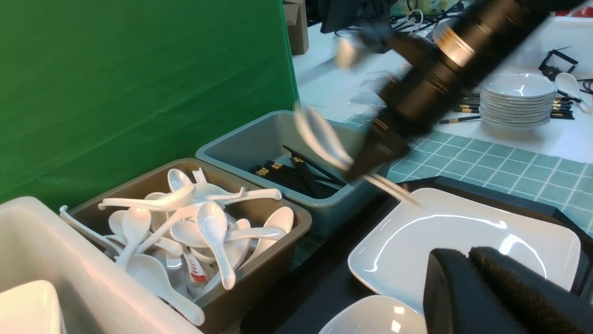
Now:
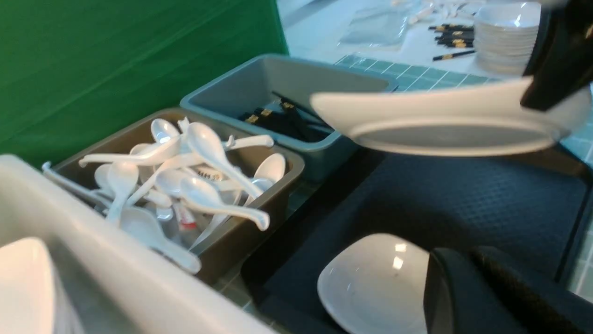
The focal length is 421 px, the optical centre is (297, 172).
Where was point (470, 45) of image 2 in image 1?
[476, 110]
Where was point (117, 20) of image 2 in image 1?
[143, 76]
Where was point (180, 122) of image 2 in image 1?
[195, 172]
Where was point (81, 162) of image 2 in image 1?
[100, 206]
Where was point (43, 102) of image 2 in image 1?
[67, 148]
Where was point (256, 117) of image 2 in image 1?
[266, 170]
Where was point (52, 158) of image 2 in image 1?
[69, 202]
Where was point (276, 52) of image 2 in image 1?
[289, 109]
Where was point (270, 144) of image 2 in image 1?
[278, 197]
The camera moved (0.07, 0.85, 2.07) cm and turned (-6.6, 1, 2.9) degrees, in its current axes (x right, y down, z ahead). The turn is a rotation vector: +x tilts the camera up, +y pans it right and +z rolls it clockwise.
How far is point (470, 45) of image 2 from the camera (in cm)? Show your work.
Same point in image 1: (476, 110)
Lens distortion: small
With the camera's turn undone = (476, 110) rotated by (6.6, -1, -2.9) degrees = (467, 51)
Disparity in y = 51 - 45 = 6 px, too small to triangulate
Estimated depth ≈ 94.1 cm
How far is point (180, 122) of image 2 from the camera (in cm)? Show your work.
Same point in image 1: (195, 172)
Lens distortion: small
With the camera's turn undone = (195, 172) rotated by (6.6, -1, -2.9) degrees = (185, 129)
Disparity in y = 129 - 122 = 7 px, too small to triangulate
Estimated depth ≈ 67.0 cm
